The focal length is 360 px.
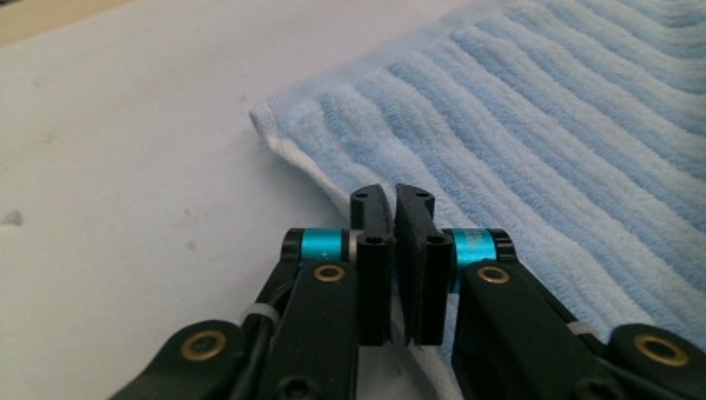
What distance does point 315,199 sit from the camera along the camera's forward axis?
109mm

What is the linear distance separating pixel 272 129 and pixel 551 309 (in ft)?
0.31

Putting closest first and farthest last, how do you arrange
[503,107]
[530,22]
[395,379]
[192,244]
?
[395,379]
[192,244]
[503,107]
[530,22]

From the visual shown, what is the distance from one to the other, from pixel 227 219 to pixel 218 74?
0.229 feet

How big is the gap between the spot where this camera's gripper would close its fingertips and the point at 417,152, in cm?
3.2

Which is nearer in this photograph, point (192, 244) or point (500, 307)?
point (500, 307)

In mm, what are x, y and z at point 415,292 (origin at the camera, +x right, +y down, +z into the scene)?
(13, 19, 76)

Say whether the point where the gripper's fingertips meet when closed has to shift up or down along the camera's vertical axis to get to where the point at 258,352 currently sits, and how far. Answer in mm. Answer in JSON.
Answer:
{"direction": "down", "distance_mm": 17}

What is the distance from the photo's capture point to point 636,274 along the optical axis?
4.24 inches

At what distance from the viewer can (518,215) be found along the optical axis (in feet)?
0.34

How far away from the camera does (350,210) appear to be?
0.09 metres

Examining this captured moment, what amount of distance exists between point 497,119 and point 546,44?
0.06 m

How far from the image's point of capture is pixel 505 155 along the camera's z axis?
5.17 inches

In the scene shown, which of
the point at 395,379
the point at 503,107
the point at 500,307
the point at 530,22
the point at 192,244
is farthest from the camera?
the point at 530,22

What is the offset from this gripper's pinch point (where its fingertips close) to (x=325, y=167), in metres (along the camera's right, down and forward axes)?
(-0.018, -0.017, -0.002)

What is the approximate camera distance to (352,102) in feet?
0.45

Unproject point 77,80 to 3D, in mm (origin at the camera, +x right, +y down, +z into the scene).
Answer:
(-114, -49, 148)

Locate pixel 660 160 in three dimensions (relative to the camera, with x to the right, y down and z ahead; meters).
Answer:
(0.114, -0.015, 0.133)

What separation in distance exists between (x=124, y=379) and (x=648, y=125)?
19.7cm

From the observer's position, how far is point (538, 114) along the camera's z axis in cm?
14.4

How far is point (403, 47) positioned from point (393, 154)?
0.211 feet

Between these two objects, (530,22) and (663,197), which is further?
(530,22)

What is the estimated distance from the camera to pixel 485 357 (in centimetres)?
6.5

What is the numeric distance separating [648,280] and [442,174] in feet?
0.22

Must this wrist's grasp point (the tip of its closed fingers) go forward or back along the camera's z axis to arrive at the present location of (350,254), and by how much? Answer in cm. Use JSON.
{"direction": "back", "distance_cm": 3.5}

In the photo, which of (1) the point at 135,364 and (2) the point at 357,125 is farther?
(2) the point at 357,125

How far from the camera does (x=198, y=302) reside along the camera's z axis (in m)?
0.10
